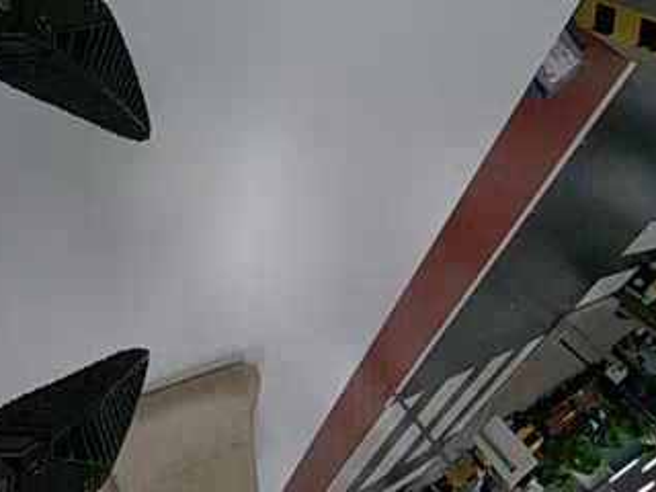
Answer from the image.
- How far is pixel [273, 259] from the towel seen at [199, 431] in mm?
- 226 mm
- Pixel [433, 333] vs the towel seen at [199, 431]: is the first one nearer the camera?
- no
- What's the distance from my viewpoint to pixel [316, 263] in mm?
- 475 mm
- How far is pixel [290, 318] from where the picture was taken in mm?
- 515 mm
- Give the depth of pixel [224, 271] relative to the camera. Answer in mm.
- 401 mm
